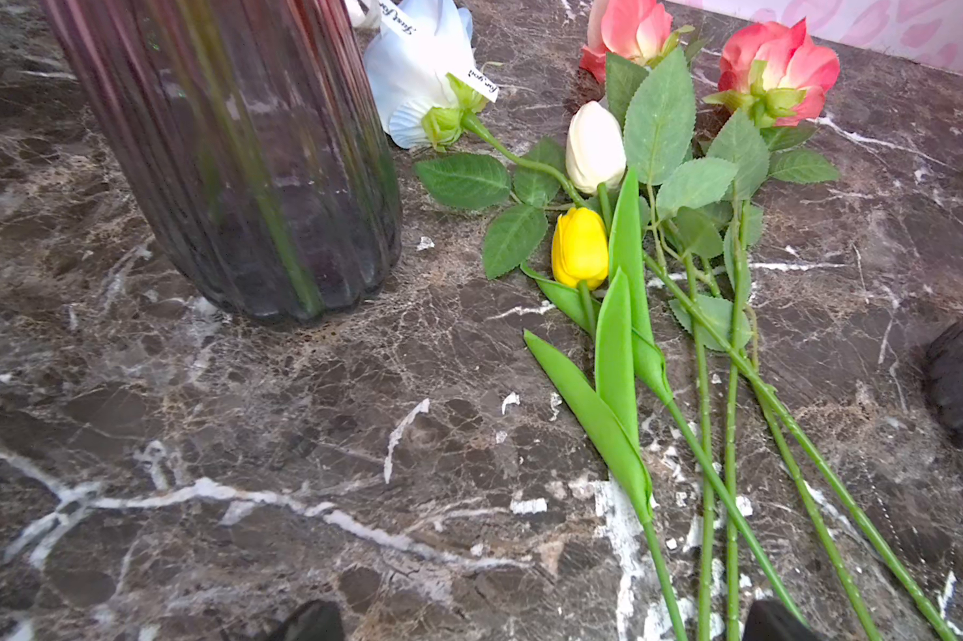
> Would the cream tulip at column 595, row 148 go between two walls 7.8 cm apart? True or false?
True.
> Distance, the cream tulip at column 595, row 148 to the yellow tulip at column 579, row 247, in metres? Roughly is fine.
0.07
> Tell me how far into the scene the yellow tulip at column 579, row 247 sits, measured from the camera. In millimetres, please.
246
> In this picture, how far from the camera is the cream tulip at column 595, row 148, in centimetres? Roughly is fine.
27
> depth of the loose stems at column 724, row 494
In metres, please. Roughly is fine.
0.23
